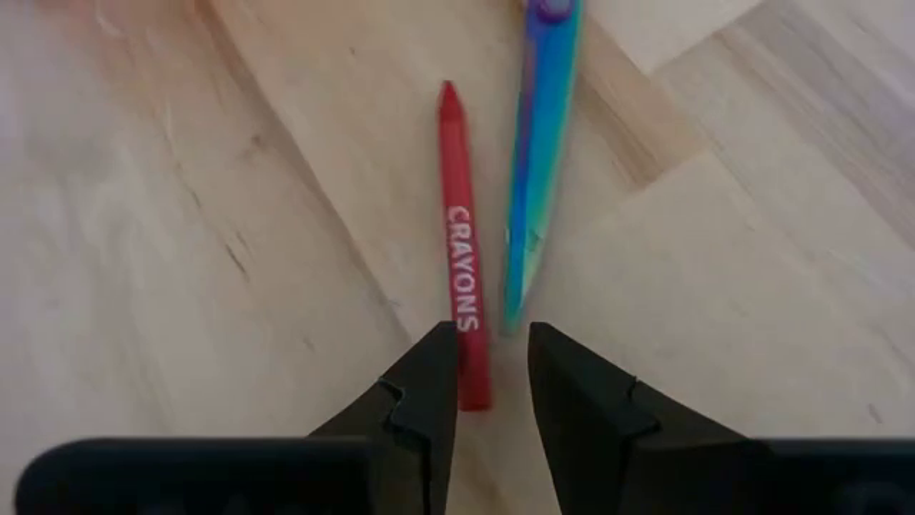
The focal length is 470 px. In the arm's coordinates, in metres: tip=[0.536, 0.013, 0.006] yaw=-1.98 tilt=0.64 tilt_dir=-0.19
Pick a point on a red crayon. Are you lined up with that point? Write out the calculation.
Red crayon: pixel (461, 272)
Where the gripper would land if lowered straight down: (498, 342)
Error right in the image ≈ -0.008 m
Error up in the image ≈ 0.017 m
Image right, in the arm's axes = (cos(yaw), sin(yaw)) = (cos(-1.98), sin(-1.98)) = (-0.398, -0.917)
Image up, in the arm's axes = (-sin(yaw), cos(yaw)) = (0.917, -0.398)
Move = error right × image right + error up × image up = -0.008 × (-0.398, -0.917) + 0.017 × (0.917, -0.398) = (0.019, 0.001) m
Goal = tip + move = (0.536, 0.013) + (0.019, 0.001) = (0.555, 0.014) m
Distance to move = √(0.019² + 0.001²) = 0.019 m
Lined up (within 0.02 m)? 0.019 < 0.02, so yes
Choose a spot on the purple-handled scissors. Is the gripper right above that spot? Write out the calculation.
Purple-handled scissors: pixel (541, 158)
Where the gripper would land if lowered straight down: (498, 342)
Error right in the image ≈ 0.013 m
Error up in the image ≈ 0.046 m
Image right, in the arm's axes = (cos(yaw), sin(yaw)) = (cos(-1.98), sin(-1.98)) = (-0.398, -0.917)
Image up, in the arm's axes = (-sin(yaw), cos(yaw)) = (0.917, -0.398)
Move = error right × image right + error up × image up = 0.013 × (-0.398, -0.917) + 0.046 × (0.917, -0.398) = (0.037, -0.030) m
Goal = tip + move = (0.536, 0.013) + (0.037, -0.030) = (0.573, -0.017) m
Distance to move = √(0.037² + (-0.030)²) = 0.048 m
Lined up (within 0.02 m)? 0.048 ≥ 0.02, so no
